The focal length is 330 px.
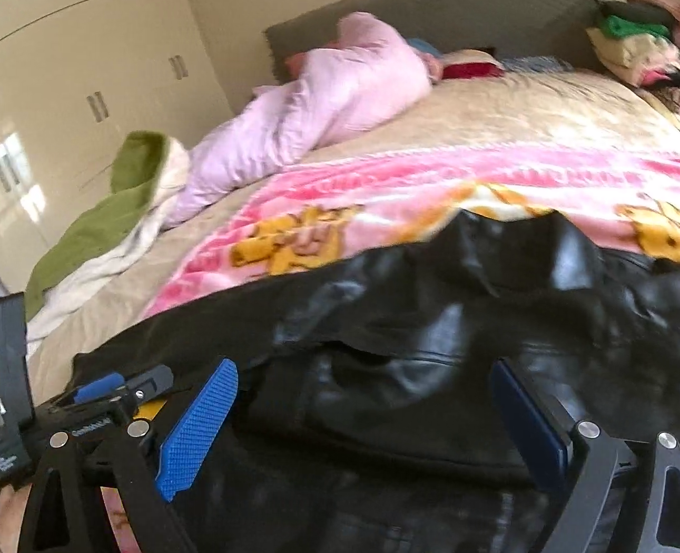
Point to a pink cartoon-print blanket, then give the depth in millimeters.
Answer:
(419, 180), 516 millimeters

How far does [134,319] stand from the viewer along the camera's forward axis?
51.5 cm

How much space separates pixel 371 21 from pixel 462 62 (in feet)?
1.83

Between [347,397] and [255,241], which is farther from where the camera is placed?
[255,241]

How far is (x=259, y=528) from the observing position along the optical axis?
0.577 feet

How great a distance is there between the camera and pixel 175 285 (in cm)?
50.4

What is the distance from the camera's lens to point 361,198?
52.4cm

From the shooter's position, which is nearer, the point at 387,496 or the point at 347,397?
the point at 387,496

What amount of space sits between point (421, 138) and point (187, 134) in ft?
7.17

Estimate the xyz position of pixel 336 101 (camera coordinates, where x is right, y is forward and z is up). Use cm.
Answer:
(-1.6, 78.2, 46.9)

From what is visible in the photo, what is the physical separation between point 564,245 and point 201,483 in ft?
1.30

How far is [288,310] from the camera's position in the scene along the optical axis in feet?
1.08

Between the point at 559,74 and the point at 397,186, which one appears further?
the point at 559,74

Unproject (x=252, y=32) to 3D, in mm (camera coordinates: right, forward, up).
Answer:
(-717, 1905, 1856)

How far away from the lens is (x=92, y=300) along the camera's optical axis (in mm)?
674

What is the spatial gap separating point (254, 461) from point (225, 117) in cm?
291.5

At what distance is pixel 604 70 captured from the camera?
3.225 ft

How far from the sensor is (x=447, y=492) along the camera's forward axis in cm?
17.1

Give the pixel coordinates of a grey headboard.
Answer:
(471, 0)
